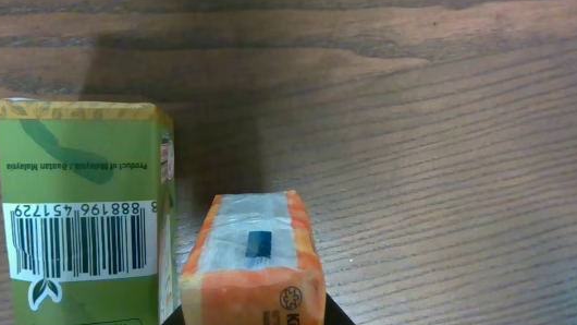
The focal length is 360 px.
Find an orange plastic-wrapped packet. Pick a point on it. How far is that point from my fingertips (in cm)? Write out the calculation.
Where the fingertips would meet: at (251, 306), depth ~ 9.5 cm
Orange plastic-wrapped packet: at (250, 278), depth ~ 6.5 cm
Ahead = object depth - fingertip depth = 6.5 - 9.5 = -3.0 cm
Right of the fingertips ~ 0.0 cm
Down from the fingertips ~ -1.6 cm
Straight-line distance = sqrt(ahead**2 + right**2 + down**2) = sqrt((-3.0)**2 + 0.0**2 + (-1.6)**2) = 3.4 cm
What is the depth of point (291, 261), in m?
0.069
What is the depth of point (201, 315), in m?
0.065
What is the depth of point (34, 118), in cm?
8.0
